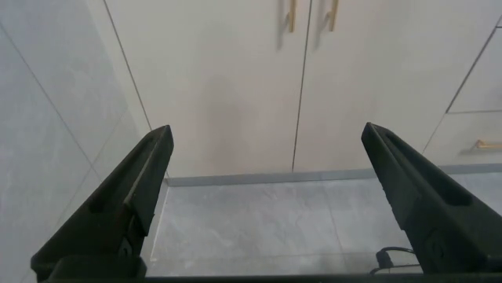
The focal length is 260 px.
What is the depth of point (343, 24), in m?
0.53
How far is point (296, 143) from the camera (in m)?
0.75
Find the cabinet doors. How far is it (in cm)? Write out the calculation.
Position in the image: (235, 71)
Endpoints: (140, 88), (300, 88)
Span in pixels = 300 - 140 = 160 px
Actual span ≈ 38.4 cm
Depth = focal length · actual span / span in pixels = 260 · 38.4 / 160 = 62.4 cm
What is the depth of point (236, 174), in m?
0.82
